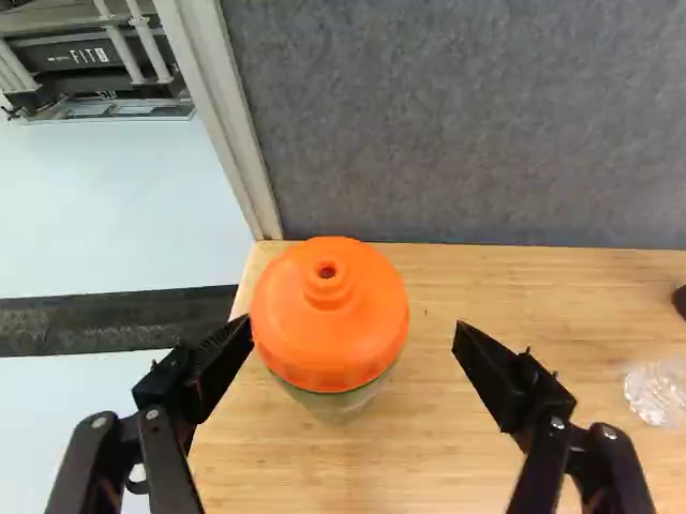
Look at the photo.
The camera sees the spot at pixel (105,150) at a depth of 1802 mm.
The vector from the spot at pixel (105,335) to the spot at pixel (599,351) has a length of 1480 mm.
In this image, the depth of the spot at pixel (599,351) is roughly 300 mm.
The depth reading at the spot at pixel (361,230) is 394 mm.
